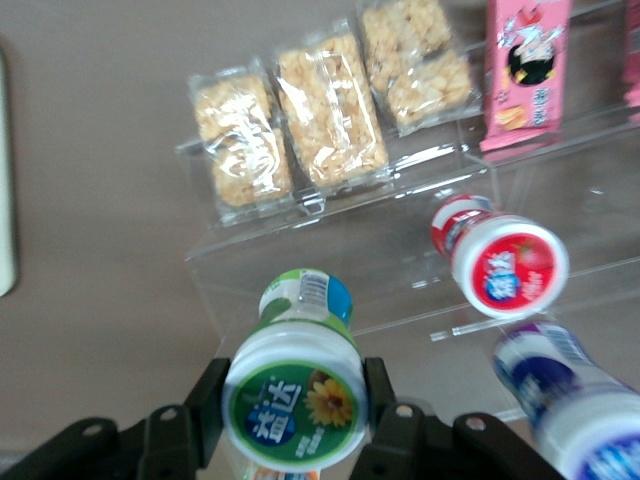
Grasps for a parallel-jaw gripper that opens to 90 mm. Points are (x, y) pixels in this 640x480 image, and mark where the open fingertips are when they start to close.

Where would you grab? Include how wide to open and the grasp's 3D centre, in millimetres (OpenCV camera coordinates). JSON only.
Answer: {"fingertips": [[446, 299], [541, 206]], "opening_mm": 77, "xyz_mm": [101, 8, 230]}

